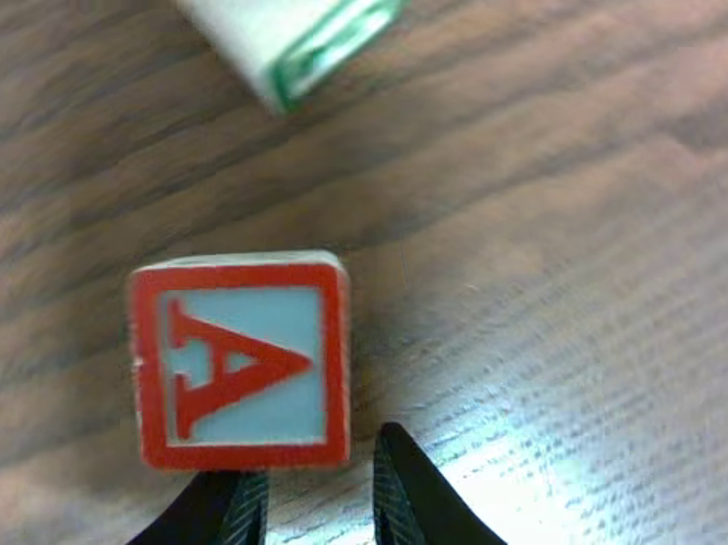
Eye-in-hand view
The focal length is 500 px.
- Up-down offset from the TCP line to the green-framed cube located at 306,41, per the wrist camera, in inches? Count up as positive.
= 2.8
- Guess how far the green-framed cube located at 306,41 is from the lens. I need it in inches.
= 2.7
